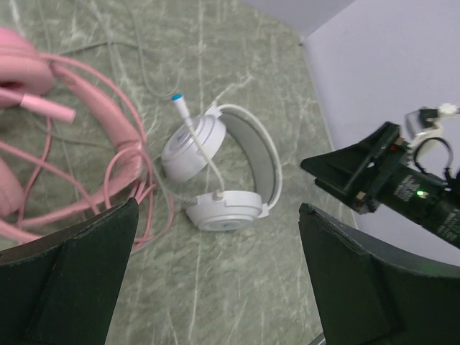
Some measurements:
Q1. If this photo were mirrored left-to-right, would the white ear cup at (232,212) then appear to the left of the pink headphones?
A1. Yes

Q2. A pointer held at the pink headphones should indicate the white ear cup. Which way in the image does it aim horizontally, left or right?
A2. Right

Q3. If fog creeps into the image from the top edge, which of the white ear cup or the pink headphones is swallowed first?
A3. The pink headphones

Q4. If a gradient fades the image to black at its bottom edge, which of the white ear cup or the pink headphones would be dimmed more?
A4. The white ear cup

